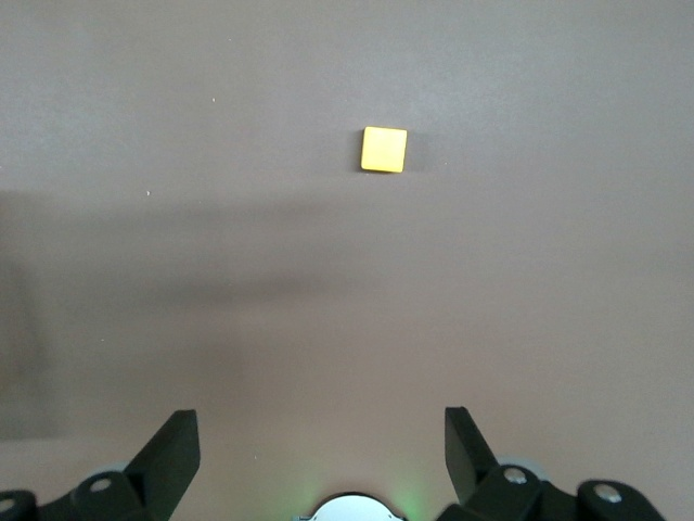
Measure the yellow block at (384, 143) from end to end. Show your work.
True span ≈ 5.1 cm
Edge pixels: (381, 170), (386, 128)
Span in the image = √((386 − 381)² + (170 − 128)²) = 42 px
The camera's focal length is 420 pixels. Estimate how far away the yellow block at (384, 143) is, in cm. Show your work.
Depth = focal length × true span ÷ span in the image = 420 × 5.1 ÷ 42 = 51.0 cm
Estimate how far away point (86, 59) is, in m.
0.525
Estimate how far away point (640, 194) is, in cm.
56.4
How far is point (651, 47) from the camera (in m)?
0.515
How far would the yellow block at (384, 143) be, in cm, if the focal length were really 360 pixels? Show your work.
Depth = focal length × true span ÷ span in the image = 360 × 5.1 ÷ 42 = 43.7 cm
